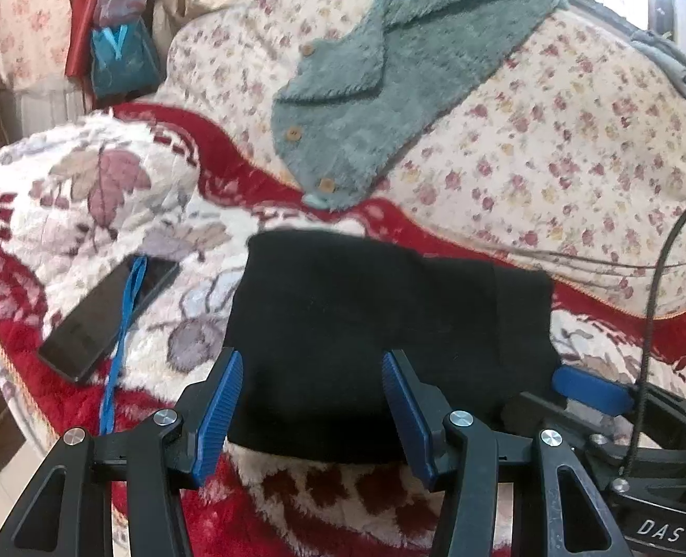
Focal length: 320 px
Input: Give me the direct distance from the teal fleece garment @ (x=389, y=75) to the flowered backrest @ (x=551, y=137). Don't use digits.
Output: Three hundred twelve millimetres
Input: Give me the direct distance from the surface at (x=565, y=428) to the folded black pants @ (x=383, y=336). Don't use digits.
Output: One hundred nine millimetres
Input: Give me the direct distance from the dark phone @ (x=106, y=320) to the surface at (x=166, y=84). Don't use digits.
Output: Seven hundred sixty-six millimetres
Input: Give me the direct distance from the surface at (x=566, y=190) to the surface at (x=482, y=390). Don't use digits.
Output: Four hundred seventy-four millimetres
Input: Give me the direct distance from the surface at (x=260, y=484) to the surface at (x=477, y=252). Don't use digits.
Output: Four hundred forty-six millimetres
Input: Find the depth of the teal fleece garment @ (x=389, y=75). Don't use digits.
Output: Four hundred eighty-six millimetres
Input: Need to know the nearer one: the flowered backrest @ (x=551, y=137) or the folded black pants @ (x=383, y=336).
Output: The folded black pants
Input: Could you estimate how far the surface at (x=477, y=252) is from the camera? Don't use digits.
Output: Four hundred eighty-one millimetres
